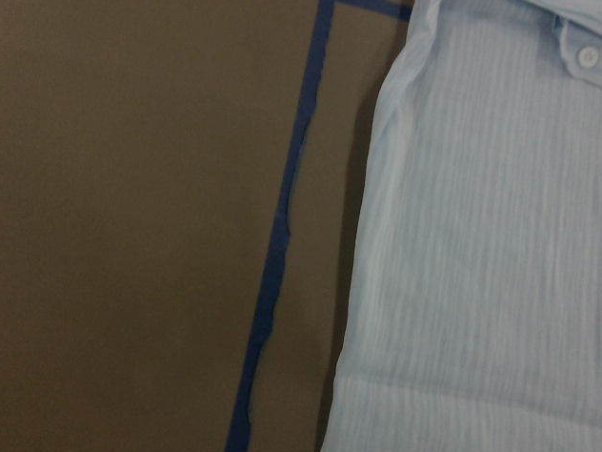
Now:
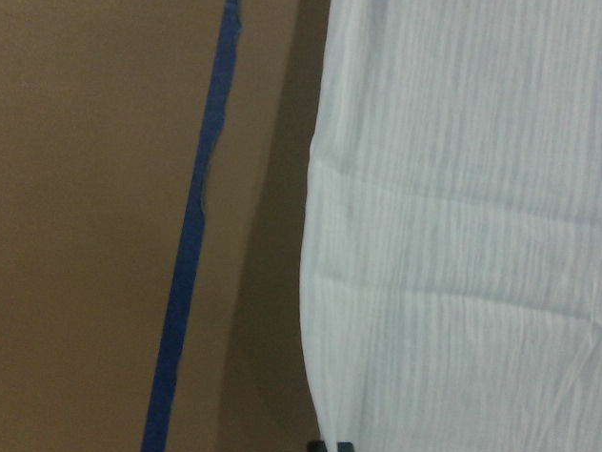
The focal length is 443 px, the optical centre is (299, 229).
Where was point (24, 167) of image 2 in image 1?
[65, 375]
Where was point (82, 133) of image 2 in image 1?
[129, 338]
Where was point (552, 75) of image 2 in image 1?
[563, 287]
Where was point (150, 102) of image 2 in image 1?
[200, 307]
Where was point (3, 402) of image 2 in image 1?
out of view
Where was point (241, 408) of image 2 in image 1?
out of view
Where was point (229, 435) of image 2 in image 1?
out of view
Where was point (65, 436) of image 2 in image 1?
out of view
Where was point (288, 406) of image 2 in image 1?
out of view
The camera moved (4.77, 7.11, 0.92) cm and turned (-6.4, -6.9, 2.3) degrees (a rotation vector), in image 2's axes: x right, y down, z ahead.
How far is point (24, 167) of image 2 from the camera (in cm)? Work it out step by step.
In image 1: (65, 375)
Lens distortion: small
Without the rotation = (65, 375) rotated by (6.4, 6.9, -2.3) degrees = (140, 323)
Disparity in y = 323 - 167 = 156 px
Pixels from centre = 323 - 229 = 94 px
Depth = (focal length * move down - pixels from centre * move ahead) / disparity = (443 * 7.11 - 94 * 0.92) / 156 = (3149.73 - 86.48) / 156 = 3063.25 / 156 = 19.6 cm
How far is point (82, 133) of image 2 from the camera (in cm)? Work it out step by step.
In image 1: (129, 338)
Lens distortion: small
Without the rotation = (129, 338) rotated by (6.4, 6.9, -2.3) degrees = (194, 289)
Disparity in y = 289 - 133 = 156 px
Pixels from centre = 289 - 229 = 60 px
Depth = (focal length * move down - pixels from centre * move ahead) / disparity = (443 * 7.11 - 60 * 0.92) / 156 = (3149.73 - 55.2) / 156 = 3094.53 / 156 = 19.8 cm
